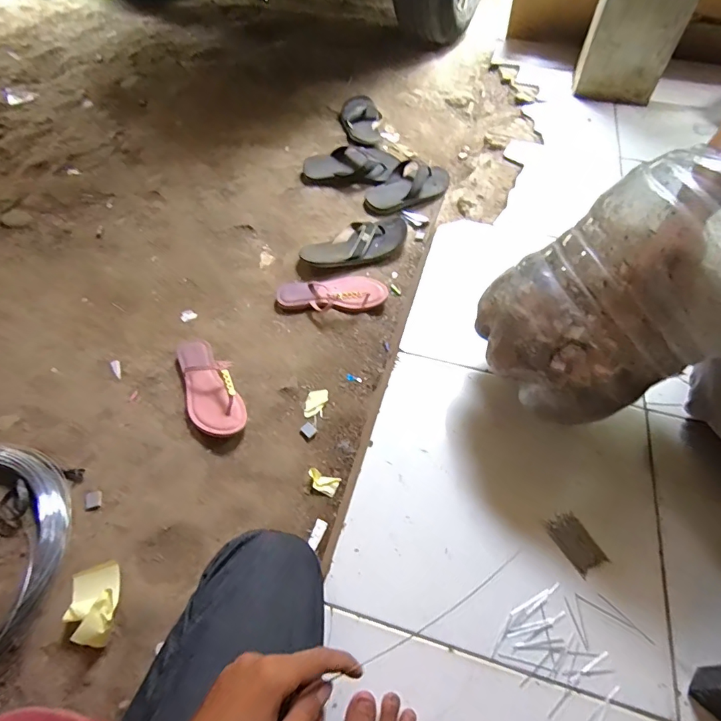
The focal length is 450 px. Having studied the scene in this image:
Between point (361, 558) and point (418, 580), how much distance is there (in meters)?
0.07

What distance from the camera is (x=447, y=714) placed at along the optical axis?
0.47 meters

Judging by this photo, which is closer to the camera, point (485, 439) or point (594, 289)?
point (594, 289)

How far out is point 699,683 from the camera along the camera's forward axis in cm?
47.9

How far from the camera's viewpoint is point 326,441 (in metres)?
0.77

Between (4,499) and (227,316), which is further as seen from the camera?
(227,316)

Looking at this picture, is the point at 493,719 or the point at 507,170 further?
the point at 507,170

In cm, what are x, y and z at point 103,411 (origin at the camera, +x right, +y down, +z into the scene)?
(-45.4, 9.0, 78.8)

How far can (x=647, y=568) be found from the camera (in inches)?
21.86

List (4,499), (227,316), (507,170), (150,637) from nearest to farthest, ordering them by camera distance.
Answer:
(150,637), (4,499), (227,316), (507,170)

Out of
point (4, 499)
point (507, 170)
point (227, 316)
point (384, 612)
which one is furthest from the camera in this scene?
point (507, 170)

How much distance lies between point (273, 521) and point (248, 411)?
195 millimetres

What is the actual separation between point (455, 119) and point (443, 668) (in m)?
1.39

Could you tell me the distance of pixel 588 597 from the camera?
20.99 inches

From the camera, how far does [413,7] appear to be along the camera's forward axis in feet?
4.68

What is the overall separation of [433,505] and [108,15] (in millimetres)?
1974

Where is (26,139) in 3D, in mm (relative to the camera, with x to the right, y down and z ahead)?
(-904, -598, 1207)

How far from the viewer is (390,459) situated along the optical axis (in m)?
0.64

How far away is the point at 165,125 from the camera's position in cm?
127.0

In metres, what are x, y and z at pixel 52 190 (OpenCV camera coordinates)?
(-0.762, -0.421, 1.104)

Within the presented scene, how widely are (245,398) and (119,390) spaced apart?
0.765ft

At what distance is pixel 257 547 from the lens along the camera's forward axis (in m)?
0.52

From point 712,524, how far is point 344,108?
1301 millimetres
